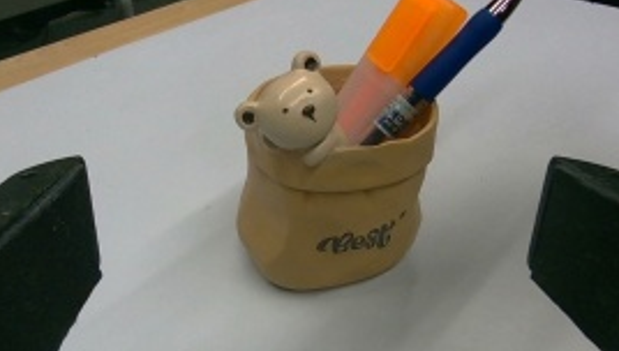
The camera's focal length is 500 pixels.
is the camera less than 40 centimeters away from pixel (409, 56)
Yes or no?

Yes.

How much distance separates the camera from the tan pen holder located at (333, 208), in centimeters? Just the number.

19.6

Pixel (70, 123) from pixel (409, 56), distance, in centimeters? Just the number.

24.2

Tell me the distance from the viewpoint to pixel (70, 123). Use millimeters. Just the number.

335

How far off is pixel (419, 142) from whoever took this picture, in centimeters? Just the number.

19.4

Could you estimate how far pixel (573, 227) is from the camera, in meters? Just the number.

0.085

